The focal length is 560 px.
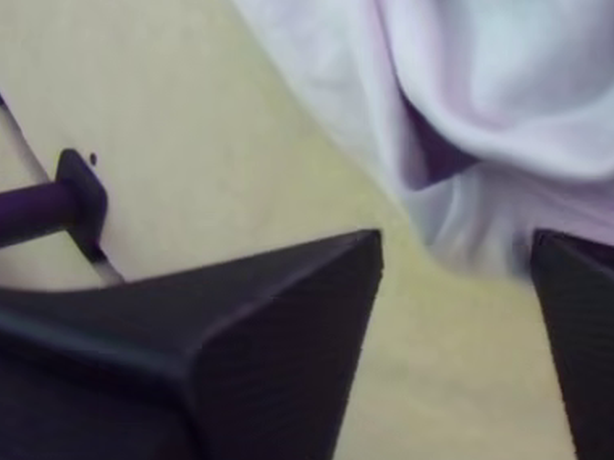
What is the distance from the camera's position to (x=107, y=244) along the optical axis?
304 mm

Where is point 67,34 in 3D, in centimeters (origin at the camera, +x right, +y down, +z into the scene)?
(-14.4, -10.0, 28.5)

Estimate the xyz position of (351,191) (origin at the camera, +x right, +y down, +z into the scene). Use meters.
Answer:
(0.016, -0.014, 0.200)

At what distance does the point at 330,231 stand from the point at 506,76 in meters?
0.125

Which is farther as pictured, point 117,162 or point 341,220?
point 117,162

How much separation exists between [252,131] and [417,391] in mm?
120

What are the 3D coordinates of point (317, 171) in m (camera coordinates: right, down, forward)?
(0.004, -0.022, 0.206)

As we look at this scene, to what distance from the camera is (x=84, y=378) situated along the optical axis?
0.163 ft

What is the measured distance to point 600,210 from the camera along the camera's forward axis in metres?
0.111

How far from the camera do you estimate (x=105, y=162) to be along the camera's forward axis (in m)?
0.285

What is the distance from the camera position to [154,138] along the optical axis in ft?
0.839

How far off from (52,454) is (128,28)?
0.246 meters

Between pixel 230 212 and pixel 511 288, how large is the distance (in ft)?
0.395

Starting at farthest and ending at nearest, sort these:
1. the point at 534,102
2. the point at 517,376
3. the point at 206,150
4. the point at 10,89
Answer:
1. the point at 10,89
2. the point at 206,150
3. the point at 517,376
4. the point at 534,102

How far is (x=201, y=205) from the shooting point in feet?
0.815

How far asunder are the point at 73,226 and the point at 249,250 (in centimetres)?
13.4

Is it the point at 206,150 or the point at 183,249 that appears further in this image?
the point at 183,249

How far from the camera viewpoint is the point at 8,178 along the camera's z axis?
0.370 meters

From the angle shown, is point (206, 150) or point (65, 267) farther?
point (65, 267)

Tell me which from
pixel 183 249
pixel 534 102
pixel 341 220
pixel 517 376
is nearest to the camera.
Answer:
pixel 534 102

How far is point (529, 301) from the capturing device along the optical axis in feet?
0.572

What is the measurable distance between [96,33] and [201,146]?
0.097 metres

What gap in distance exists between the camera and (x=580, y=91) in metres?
0.087
